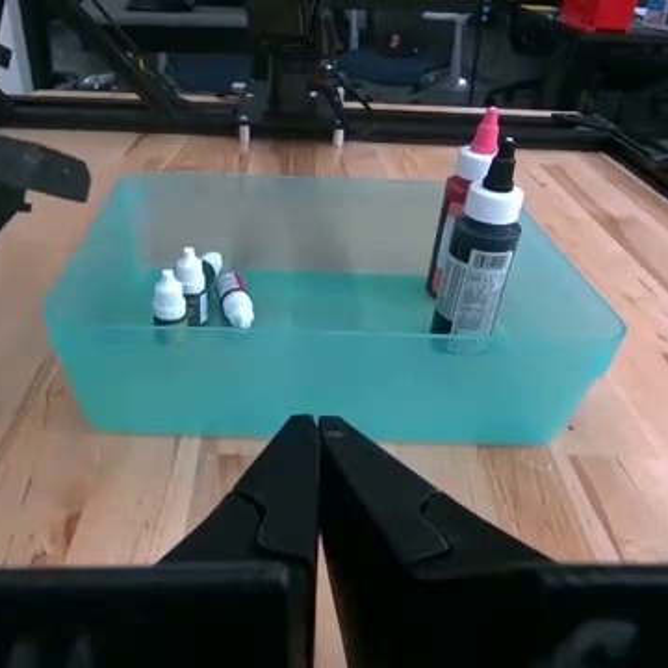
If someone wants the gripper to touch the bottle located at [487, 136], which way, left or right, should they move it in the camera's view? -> right
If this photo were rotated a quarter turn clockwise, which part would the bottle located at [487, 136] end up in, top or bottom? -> bottom
